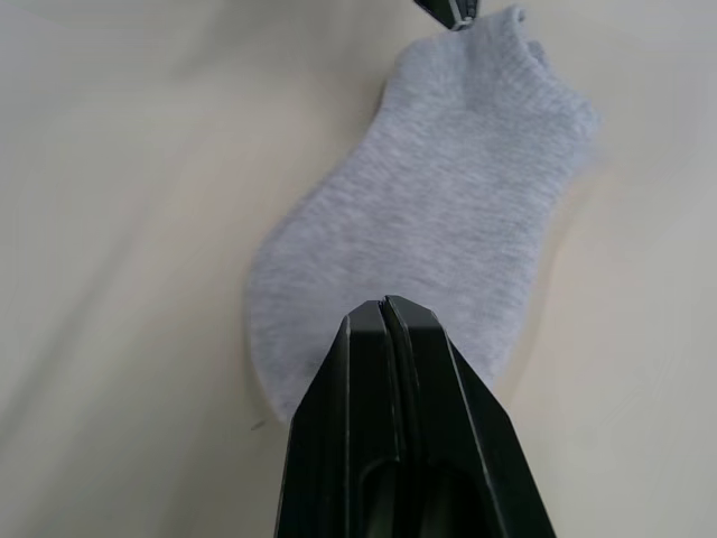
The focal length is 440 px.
- depth of the point at x=449, y=62
Roughly is fine.
- roughly 170 mm
- Quick check: how far is the point at x=475, y=141 from the point at x=397, y=341? Roughly is fine.
- roughly 108 mm
- Please give distance of the point at x=387, y=248 from the point at x=75, y=381. Roughly is fine.
- roughly 101 mm
- If I drew a straight line from the point at x=449, y=62 to the point at x=413, y=318, how long would it be? Roughly is fine.
- roughly 131 mm
- What's the range from the camera to the point at x=413, y=318? Roughly is fine.
- roughly 78 mm
